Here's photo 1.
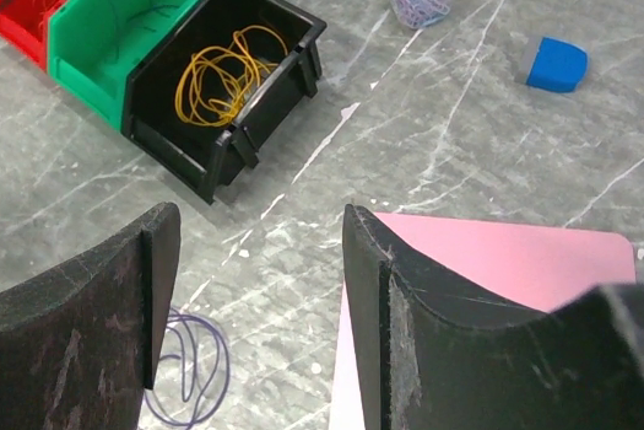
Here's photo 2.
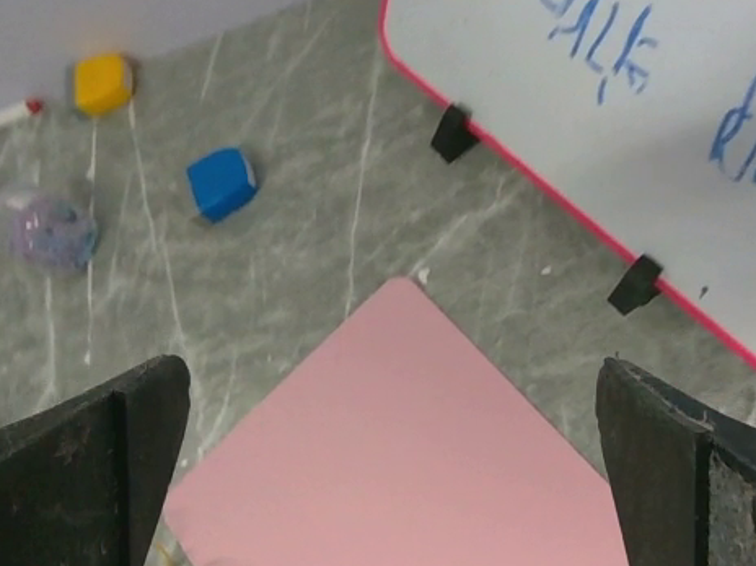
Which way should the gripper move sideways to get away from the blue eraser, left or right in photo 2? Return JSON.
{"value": "right"}
